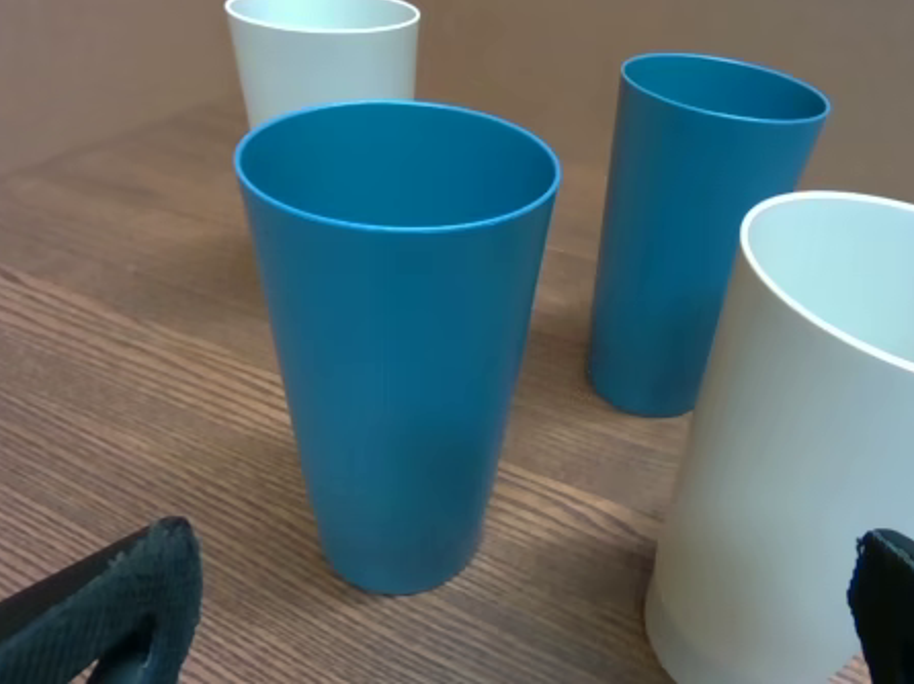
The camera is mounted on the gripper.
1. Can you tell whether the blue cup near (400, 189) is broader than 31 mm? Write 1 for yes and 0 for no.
1
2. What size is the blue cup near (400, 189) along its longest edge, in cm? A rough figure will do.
17 cm
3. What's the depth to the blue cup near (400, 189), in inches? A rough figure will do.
9 in
